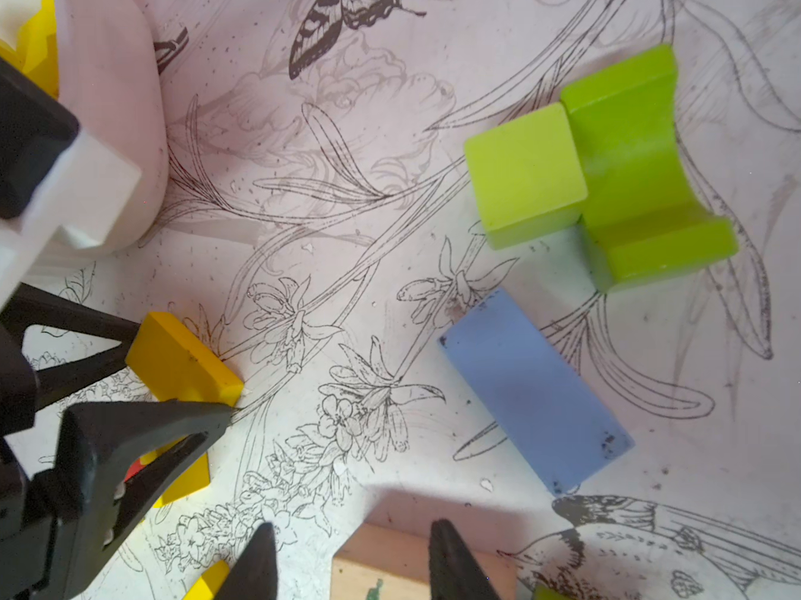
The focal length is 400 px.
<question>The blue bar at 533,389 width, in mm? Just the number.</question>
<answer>29</answer>
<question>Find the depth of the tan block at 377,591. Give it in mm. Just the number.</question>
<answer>134</answer>
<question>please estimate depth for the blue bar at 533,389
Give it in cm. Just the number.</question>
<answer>13.1</answer>
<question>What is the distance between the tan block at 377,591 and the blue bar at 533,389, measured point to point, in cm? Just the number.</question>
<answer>8.1</answer>
